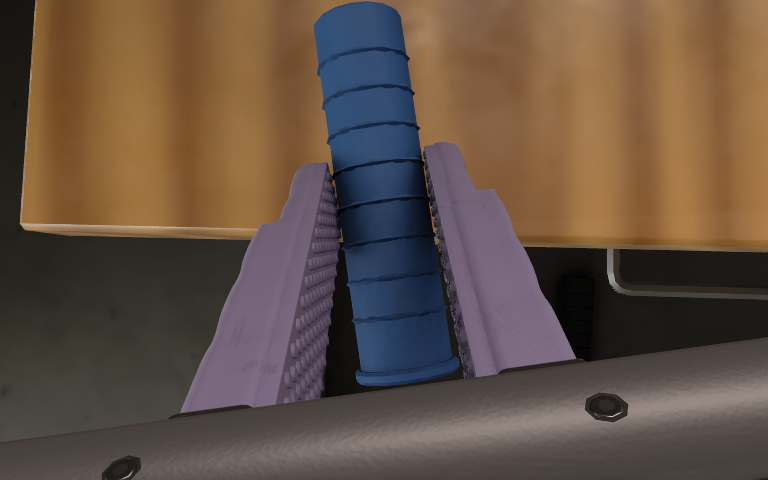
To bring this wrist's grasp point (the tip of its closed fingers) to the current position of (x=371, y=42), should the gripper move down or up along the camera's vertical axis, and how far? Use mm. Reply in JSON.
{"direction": "up", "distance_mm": 44}

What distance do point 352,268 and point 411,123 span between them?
0.05 m

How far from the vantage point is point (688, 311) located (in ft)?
1.89

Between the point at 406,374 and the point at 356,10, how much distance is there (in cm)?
11.4

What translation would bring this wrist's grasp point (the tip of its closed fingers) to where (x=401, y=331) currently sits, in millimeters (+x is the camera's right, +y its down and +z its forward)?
(6, 46, -23)

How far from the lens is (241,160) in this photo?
286mm

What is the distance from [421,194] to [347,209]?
2.4 cm

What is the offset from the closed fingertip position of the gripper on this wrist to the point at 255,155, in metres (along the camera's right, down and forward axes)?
(-0.059, -0.021, 0.078)

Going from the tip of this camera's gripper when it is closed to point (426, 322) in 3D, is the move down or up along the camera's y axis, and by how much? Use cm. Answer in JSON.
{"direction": "down", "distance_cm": 4.4}

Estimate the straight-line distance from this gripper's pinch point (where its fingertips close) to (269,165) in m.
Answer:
0.10

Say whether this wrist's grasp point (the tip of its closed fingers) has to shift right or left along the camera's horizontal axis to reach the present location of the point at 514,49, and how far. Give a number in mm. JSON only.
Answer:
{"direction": "right", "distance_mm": 61}

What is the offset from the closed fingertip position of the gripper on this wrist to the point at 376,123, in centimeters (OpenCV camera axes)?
(-0.1, -1.8, -1.8)

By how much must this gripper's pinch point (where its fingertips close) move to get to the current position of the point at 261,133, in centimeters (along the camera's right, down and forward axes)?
(-5.7, -3.2, 7.9)

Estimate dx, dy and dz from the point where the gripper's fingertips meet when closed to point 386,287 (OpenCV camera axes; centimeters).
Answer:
(0.2, 3.3, -2.1)

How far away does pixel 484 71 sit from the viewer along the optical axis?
0.28 m

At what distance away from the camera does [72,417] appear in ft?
4.04

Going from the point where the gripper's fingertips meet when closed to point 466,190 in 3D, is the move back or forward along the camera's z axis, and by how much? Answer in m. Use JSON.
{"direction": "back", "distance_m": 0.047}

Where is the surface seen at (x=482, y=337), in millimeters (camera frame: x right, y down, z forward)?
(17, 17, 104)

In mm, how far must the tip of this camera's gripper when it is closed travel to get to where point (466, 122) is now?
88

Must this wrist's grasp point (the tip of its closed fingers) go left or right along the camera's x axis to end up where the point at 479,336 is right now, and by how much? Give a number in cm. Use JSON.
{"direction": "right", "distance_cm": 1.7}
